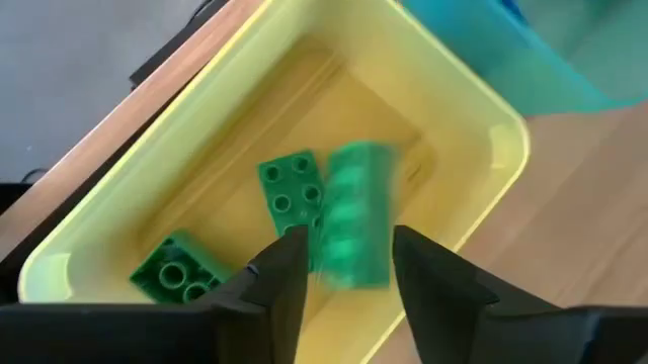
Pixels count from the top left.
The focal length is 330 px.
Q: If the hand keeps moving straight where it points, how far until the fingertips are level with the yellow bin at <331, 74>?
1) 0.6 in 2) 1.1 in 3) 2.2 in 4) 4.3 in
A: 4
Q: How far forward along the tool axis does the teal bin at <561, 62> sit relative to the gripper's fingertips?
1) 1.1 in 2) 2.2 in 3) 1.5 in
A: 2
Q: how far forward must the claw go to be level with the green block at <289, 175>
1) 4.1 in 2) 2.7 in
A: 2
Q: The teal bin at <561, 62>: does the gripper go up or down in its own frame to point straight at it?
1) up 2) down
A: 1
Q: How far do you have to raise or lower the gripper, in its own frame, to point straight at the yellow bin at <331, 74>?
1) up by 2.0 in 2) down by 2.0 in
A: 1
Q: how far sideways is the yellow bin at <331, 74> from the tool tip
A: left by 0.3 in
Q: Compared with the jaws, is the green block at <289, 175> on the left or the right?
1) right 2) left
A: 2
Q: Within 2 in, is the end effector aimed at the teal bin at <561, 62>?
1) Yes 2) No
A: 2
